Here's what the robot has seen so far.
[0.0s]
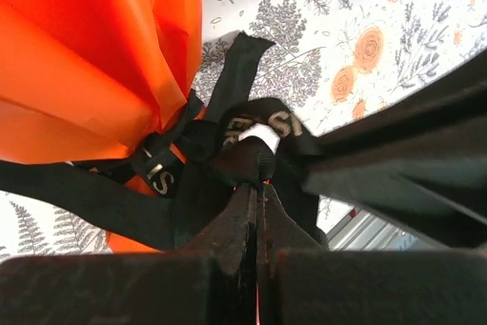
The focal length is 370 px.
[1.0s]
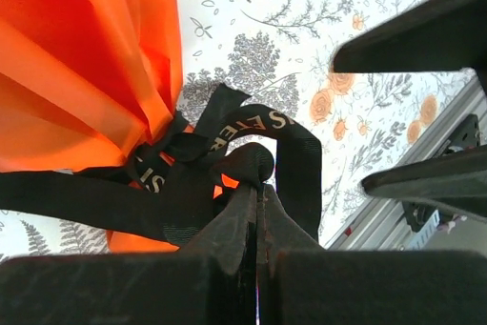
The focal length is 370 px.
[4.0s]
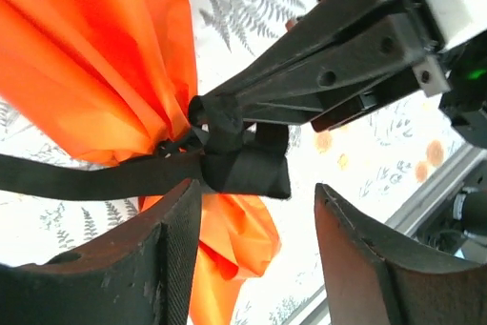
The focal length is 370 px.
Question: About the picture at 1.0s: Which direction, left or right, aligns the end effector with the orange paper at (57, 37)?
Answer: Left.

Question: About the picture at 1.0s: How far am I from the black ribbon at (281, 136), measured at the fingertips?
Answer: 51 millimetres.

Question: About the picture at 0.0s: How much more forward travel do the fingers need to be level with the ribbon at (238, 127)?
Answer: 23 millimetres.

